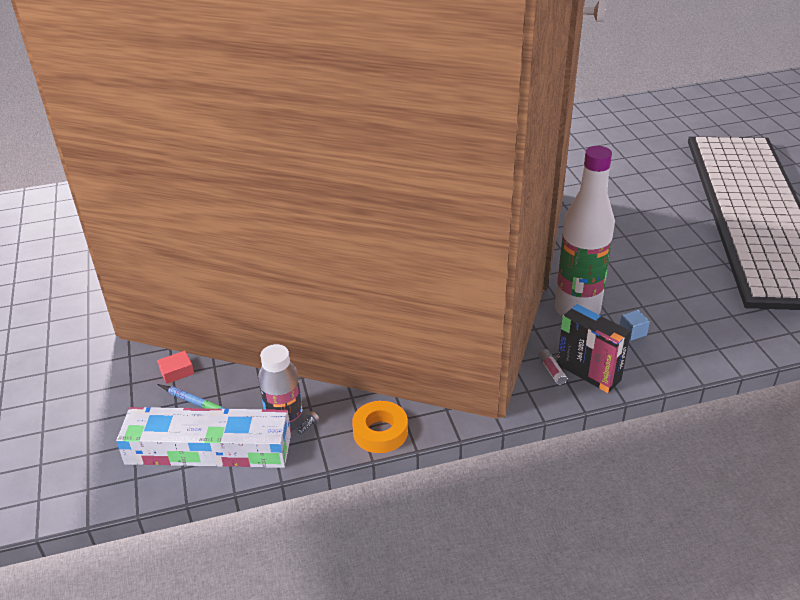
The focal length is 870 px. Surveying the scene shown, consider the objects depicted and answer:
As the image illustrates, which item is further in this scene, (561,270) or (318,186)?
(561,270)

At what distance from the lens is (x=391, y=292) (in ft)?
3.033

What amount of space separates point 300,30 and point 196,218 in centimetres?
26.9

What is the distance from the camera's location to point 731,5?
12.049ft

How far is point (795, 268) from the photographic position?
1168 millimetres

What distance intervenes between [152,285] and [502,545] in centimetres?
92.3

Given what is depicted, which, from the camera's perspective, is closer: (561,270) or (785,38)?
(561,270)

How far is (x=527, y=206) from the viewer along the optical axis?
2.824 feet

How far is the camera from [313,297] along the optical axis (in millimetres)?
965

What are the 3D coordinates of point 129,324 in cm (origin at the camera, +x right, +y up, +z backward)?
(-34.0, -3.1, -109.4)

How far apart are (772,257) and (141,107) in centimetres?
84.0

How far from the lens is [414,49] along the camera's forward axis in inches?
29.24

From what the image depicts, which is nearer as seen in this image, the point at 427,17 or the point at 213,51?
the point at 427,17

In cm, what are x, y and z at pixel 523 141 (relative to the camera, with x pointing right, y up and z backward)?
(10.9, 14.0, -76.9)

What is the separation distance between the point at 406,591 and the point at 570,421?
72.5cm

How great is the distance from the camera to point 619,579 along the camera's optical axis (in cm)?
158.9

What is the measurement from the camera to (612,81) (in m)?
3.150
